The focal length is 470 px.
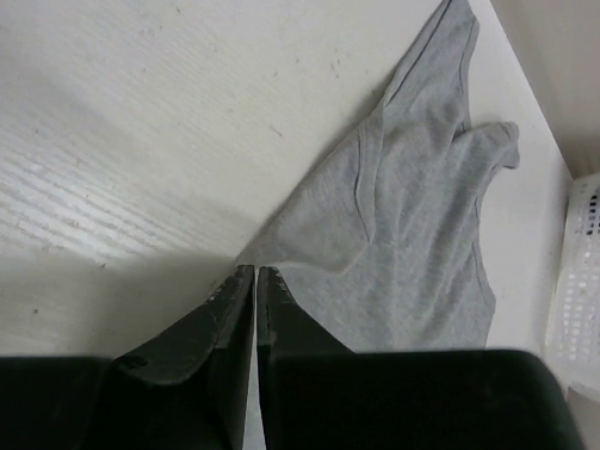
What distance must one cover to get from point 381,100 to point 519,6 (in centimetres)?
28.0

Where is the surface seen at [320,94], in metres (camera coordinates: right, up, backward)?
(0.012, 0.075, -0.271)

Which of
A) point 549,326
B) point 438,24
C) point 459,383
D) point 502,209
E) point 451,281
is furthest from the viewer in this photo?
point 549,326

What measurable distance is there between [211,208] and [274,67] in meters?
0.085

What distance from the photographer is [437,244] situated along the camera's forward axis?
383 mm

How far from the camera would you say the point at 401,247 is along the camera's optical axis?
34.3 cm

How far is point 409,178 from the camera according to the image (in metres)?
0.342

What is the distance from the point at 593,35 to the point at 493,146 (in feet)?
0.644

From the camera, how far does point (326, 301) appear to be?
276 millimetres

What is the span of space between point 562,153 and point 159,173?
2.121ft

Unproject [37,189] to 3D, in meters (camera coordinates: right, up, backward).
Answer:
(-0.092, 0.013, -0.157)

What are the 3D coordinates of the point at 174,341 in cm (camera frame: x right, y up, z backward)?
(-2.3, -2.1, -8.4)

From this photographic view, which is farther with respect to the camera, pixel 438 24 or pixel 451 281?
pixel 451 281

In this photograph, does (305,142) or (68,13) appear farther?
(305,142)

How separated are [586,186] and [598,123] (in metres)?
0.094

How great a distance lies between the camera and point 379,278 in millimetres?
320

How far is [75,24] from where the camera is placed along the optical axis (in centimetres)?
16.6

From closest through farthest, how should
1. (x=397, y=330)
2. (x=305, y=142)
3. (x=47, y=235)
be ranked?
(x=47, y=235) → (x=305, y=142) → (x=397, y=330)

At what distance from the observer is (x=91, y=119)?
6.73 inches

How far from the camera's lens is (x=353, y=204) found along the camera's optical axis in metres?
0.293

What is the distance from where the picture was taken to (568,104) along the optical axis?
23.73 inches

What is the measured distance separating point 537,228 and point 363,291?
37.5cm

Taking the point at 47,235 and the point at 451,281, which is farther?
the point at 451,281
